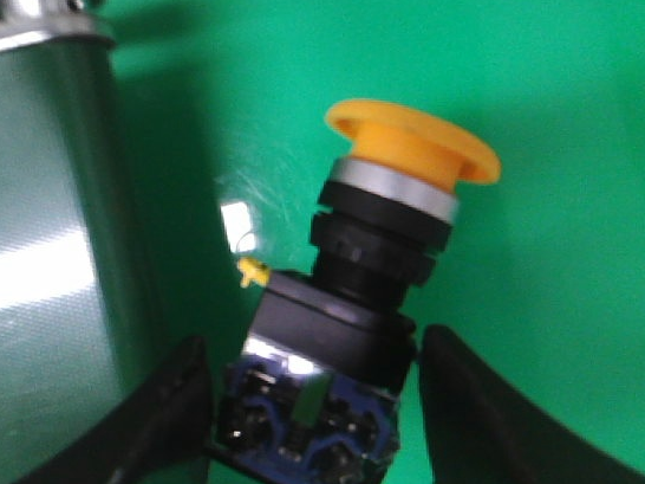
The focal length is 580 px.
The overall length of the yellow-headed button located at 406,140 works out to 3.7 cm.
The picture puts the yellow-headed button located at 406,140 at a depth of 11.3 cm.
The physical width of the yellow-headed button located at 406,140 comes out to 1.2 cm.
